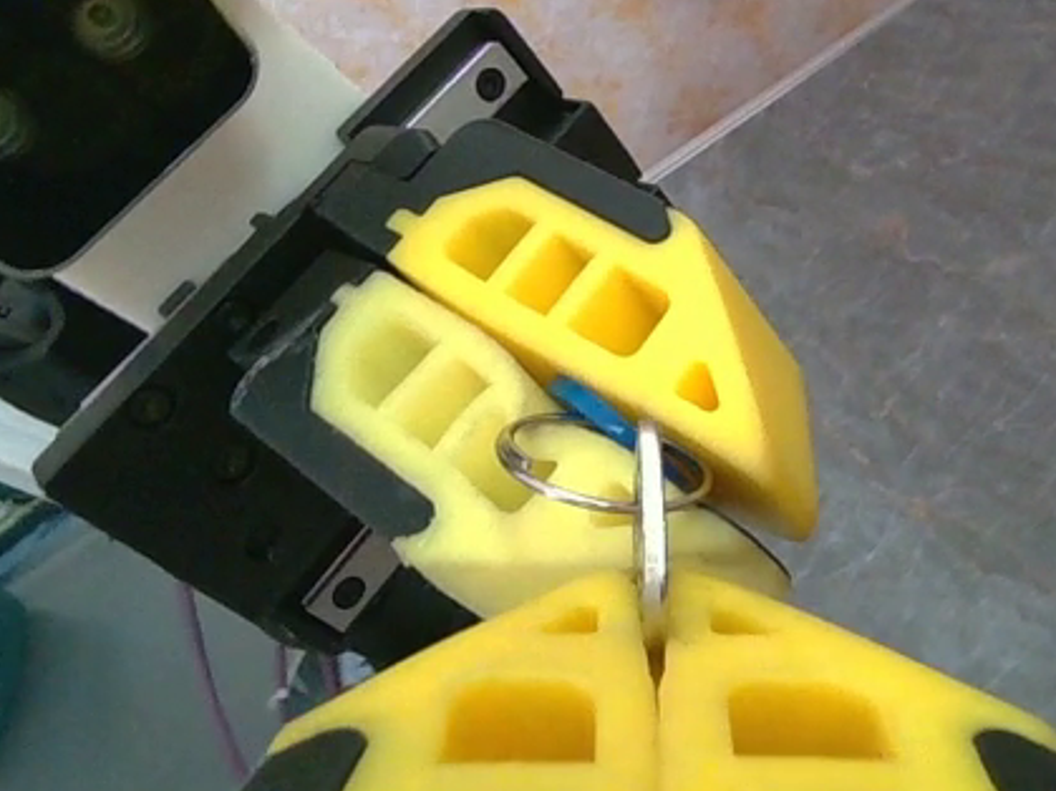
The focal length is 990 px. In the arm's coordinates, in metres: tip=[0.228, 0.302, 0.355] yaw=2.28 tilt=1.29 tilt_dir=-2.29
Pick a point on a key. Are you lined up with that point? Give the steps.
Key: at (651, 525)
Spot straight below the gripper: below the image
Error right in the image ≈ 0.003 m
Error up in the image ≈ 0.004 m
Image right, in the arm's axes = (cos(yaw), sin(yaw)) = (cos(2.28), sin(2.28)) = (-0.651, 0.759)
Image up, in the arm's axes = (-sin(yaw), cos(yaw)) = (-0.759, -0.651)
Move = error right · image right + error up · image up = 0.003 · (-0.651, 0.759) + 0.004 · (-0.759, -0.651) = (-0.005, 0.000) m
Target = tip + move = (0.228, 0.302) + (-0.005, 0.000) = (0.223, 0.302) m
Distance to move = √((-0.005)² + 0.000²) = 0.005 m
Lined up (within 0.02 m)? 0.005 < 0.02, so yes
